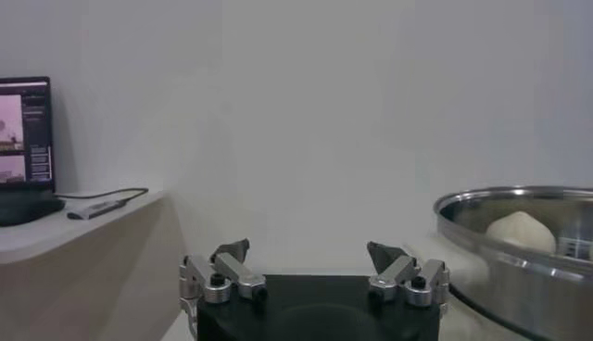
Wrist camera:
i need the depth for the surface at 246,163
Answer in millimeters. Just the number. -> 663
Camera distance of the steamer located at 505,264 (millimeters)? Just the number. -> 246
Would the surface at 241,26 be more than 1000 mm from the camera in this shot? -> no
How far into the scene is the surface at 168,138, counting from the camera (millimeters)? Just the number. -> 665
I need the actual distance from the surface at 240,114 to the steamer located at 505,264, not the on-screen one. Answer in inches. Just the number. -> 21
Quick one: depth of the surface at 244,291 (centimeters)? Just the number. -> 15
